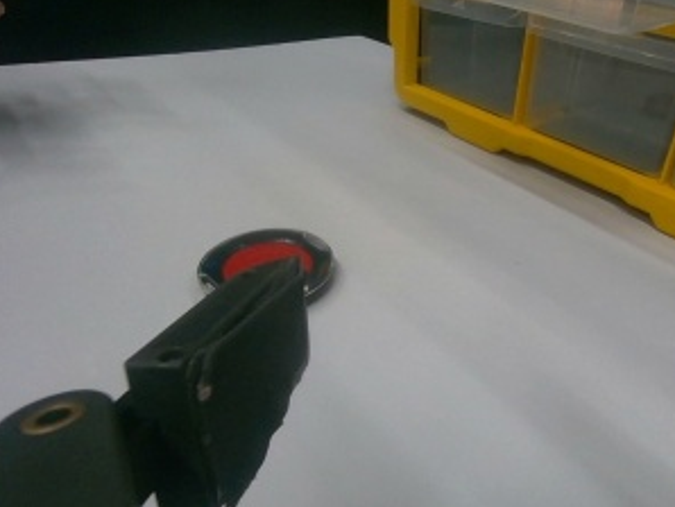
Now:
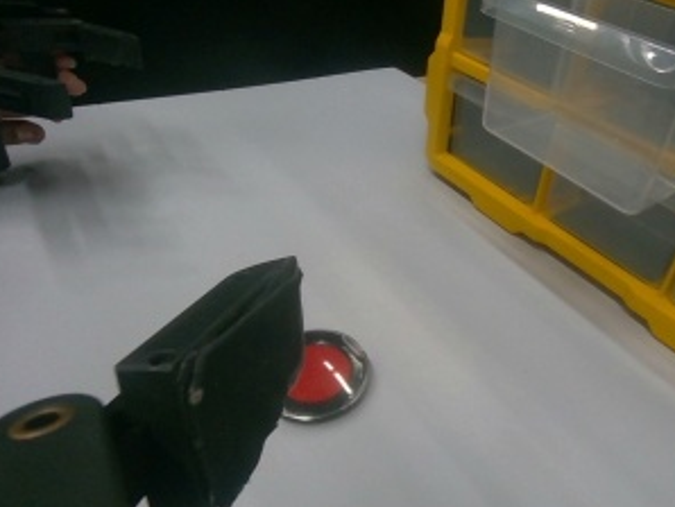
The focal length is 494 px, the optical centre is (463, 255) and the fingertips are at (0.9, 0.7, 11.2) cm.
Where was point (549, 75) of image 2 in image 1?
out of view
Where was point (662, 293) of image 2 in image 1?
[663, 180]
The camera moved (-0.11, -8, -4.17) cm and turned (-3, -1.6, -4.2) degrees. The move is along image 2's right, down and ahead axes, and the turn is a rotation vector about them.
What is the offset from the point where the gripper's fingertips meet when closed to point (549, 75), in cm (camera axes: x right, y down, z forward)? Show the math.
Same point in image 1: out of view, so can't triangulate
Depth by eye: about 25.1 cm
Right of the camera = (x - centre x) * depth / focal length = (549 - 463) * 25.1 / 494 = 4.4 cm
Down from the camera = (y - centre y) * depth / focal length = (75 - 255) * 25.1 / 494 = -9.1 cm
From the fingertips = (right, down, depth) - fingertips = (4.4, -9.1, 25.1) - (0.9, 0.7, 11.2) = (3.5, -9.8, 13.9) cm
Between the fingers? no
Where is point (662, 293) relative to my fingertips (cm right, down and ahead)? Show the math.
Same point in image 1: (663, 180)
Lens distortion: small
With the camera's turn undone = (663, 180) rotated by (3, 1.6, 4.2) degrees = (687, 168)
Parallax in y = 168 - 293 = -125 px
Pixels from centre = 168 - 255 = -87 px
Depth = (focal length * move down - pixels from centre * move ahead) / parallax = (494 * (-8) - (-87) * (-4.17)) / (-125) = (-3952 - 362.79) / (-125) = -4314.79 / (-125) = 34.5 cm
Right of the camera = (x - centre x) * depth / focal length = (662 - 463) * 34.5 / 494 = 13.9 cm
Down from the camera = (y - centre y) * depth / focal length = (293 - 255) * 34.5 / 494 = 2.7 cm
From the fingertips = (right, down, depth) - fingertips = (13.9, 2.7, 34.5) - (0.9, 0.7, 11.2) = (13.0, 2.0, 23.3) cm
Between the fingers? no
